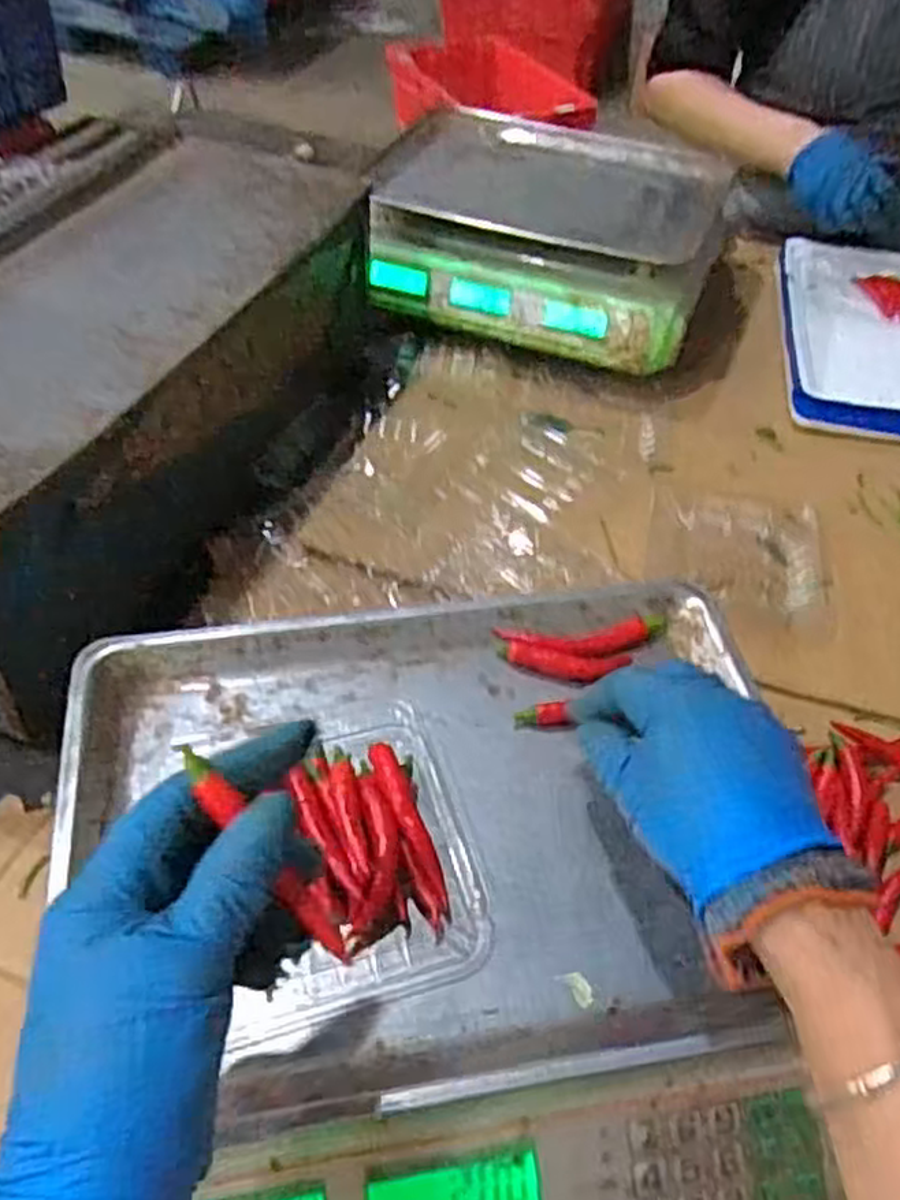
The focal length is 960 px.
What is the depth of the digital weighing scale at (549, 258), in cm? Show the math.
Edges: (370, 178), (718, 260)
True span ≈ 35.5 cm
Apparent span = √((718 - 370)² + (260 - 178)²) = 358 px
Depth = focal length · true span / apparent span = 960 · 35.5 / 358 = 95.2 cm
